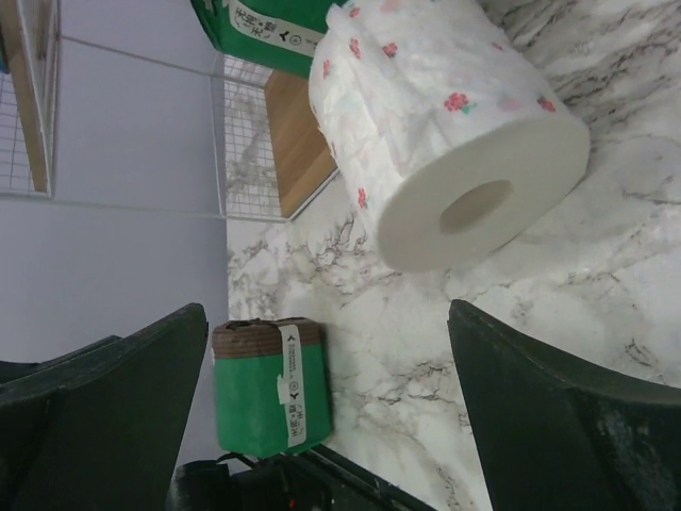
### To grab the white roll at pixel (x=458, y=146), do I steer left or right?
right

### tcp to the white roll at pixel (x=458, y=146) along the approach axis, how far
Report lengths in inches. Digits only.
2.0

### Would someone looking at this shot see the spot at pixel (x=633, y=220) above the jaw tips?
yes

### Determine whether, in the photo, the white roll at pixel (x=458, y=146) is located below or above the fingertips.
above

